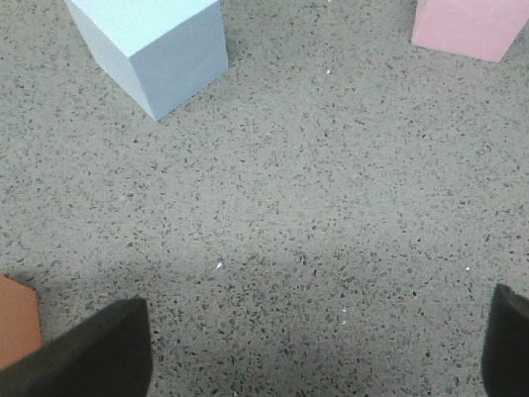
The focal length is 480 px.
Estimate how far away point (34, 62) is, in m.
0.308
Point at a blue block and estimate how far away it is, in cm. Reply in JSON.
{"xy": [161, 49], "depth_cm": 25.8}
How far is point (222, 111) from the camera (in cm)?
30.7
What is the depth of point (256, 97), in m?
0.313
